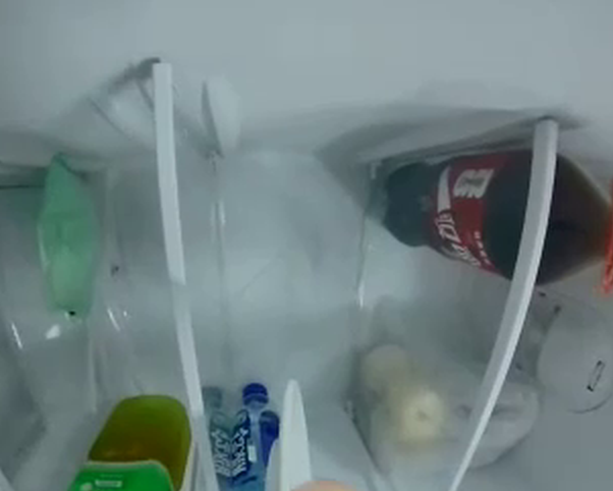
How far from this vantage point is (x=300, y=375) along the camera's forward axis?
17.67 inches

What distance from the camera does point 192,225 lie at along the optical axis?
0.386 metres

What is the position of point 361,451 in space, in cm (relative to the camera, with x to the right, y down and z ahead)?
(8.4, 28.1, 36.2)

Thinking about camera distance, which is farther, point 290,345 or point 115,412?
point 290,345

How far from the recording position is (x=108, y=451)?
0.787 feet

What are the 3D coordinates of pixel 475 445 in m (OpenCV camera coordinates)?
(0.136, 0.142, 0.187)

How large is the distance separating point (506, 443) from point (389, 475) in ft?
0.519

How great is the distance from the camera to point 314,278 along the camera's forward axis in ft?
1.419

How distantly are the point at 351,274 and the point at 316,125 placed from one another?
0.236 meters

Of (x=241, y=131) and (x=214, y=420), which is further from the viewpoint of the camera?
(x=214, y=420)

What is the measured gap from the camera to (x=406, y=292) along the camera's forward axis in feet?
1.508

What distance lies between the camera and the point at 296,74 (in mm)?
155

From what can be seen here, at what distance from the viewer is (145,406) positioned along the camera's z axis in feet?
1.074

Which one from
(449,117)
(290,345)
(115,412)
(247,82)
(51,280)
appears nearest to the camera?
(247,82)

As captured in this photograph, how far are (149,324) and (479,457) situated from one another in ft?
1.553

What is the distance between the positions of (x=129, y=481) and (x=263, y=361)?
258 millimetres

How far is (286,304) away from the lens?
0.429 meters

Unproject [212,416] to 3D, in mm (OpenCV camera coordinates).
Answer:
(-128, 226, 358)

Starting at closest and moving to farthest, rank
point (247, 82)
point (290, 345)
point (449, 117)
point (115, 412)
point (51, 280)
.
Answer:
1. point (247, 82)
2. point (449, 117)
3. point (51, 280)
4. point (115, 412)
5. point (290, 345)

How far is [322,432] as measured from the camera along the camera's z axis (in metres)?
0.399

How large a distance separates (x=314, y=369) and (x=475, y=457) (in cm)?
26.4

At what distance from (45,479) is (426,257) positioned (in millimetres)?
619

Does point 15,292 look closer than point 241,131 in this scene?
No
